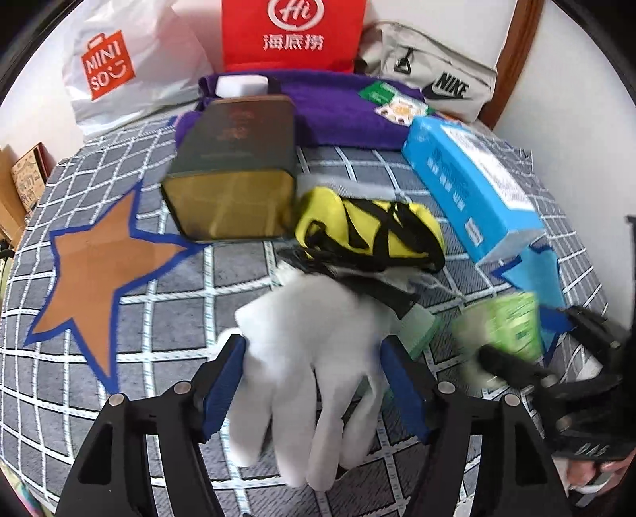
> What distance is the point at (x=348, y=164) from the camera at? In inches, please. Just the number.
8.7
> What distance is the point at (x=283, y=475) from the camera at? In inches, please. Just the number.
3.7
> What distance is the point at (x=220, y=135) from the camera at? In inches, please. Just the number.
5.0
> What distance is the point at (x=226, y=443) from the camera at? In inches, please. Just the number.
4.0
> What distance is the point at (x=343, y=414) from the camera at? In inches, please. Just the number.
4.2
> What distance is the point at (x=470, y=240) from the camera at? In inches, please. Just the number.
7.0
